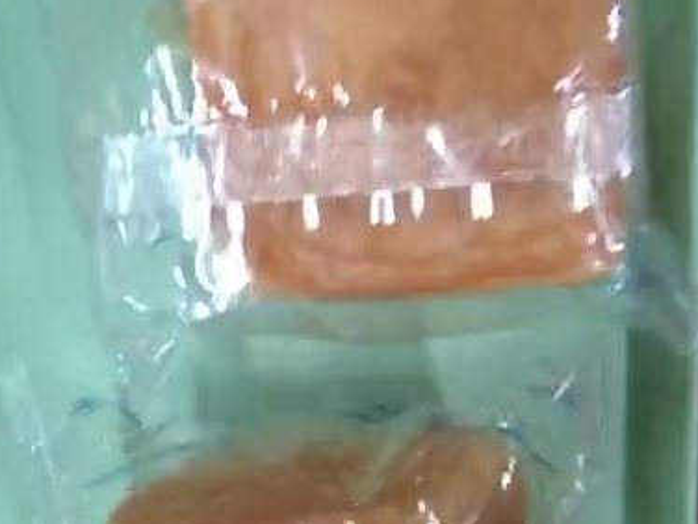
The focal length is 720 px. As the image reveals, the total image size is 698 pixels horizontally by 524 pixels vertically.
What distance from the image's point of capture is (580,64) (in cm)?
11.8

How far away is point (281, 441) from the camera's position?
0.493ft

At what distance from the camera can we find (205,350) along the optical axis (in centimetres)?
16.8

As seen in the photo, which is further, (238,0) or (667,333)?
(667,333)

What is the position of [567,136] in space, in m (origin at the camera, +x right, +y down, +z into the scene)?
(0.037, -0.021, 0.119)

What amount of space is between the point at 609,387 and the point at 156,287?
0.106 m

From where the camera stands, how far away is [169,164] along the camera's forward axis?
0.163m

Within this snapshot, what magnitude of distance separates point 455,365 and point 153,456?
74 millimetres

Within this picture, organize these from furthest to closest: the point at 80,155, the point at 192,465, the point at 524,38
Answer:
1. the point at 80,155
2. the point at 192,465
3. the point at 524,38

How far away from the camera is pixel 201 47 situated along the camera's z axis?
12.6cm

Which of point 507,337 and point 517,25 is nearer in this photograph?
point 517,25

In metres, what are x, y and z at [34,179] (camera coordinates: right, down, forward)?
(-0.071, -0.018, 0.169)

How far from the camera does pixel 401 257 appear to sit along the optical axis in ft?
0.407

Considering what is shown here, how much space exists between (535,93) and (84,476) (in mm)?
133

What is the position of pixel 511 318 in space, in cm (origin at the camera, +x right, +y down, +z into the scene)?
(3.7, 1.3, 15.9)

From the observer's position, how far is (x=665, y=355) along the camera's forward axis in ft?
0.515

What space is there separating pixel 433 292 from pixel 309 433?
0.046m

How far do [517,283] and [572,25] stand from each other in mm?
44

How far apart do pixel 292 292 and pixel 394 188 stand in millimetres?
27

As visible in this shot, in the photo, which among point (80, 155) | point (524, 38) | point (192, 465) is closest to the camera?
point (524, 38)

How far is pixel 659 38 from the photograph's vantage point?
0.505 feet

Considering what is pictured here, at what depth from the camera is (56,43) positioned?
0.546ft

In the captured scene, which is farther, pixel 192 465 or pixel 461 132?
pixel 192 465
